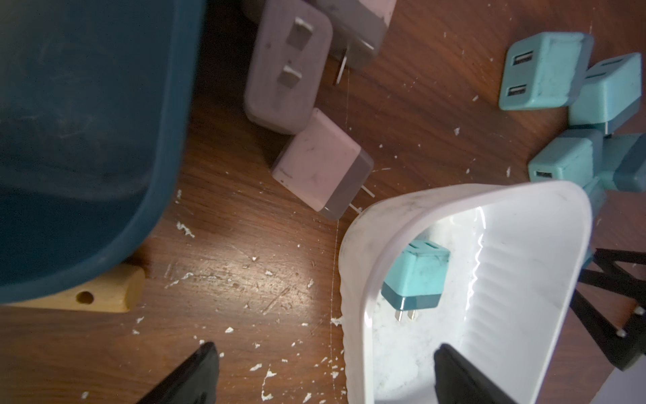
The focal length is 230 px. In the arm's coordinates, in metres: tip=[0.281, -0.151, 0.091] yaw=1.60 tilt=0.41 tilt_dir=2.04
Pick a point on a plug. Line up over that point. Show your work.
Plug: pixel (546, 62)
Where the gripper would land: (286, 259)
Error right in the image ≈ 0.166 m
Error up in the image ≈ 0.117 m
Image right, in the arm's axes = (cos(yaw), sin(yaw)) = (cos(1.60), sin(1.60)) = (-0.029, 1.000)
Image up, in the arm's axes = (-sin(yaw), cos(yaw)) = (-1.000, -0.029)
Move = error right × image right + error up × image up = 0.166 × (-0.029, 1.000) + 0.117 × (-1.000, -0.029) = (-0.122, 0.163) m
New position = tip + move = (0.281, -0.151) + (-0.122, 0.163) = (0.159, 0.012) m
Length of the move = √((-0.122)² + 0.163²) = 0.204 m
Lined up before moving (within 0.02 m)? 0.204 ≥ 0.02, so no
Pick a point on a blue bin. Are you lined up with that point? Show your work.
Blue bin: pixel (97, 62)
Where the gripper would land: (286, 259)
Error right in the image ≈ -0.078 m
Error up in the image ≈ 0.106 m
Image right, in the arm's axes = (cos(yaw), sin(yaw)) = (cos(1.60), sin(1.60)) = (-0.029, 1.000)
Image up, in the arm's axes = (-sin(yaw), cos(yaw)) = (-1.000, -0.029)
Move = error right × image right + error up × image up = -0.078 × (-0.029, 1.000) + 0.106 × (-1.000, -0.029) = (-0.104, -0.081) m
New position = tip + move = (0.281, -0.151) + (-0.104, -0.081) = (0.177, -0.232) m
Length of the move = √((-0.104)² + (-0.081)²) = 0.132 m
Lined up (within 0.02 m)? 0.132 ≥ 0.02, so no
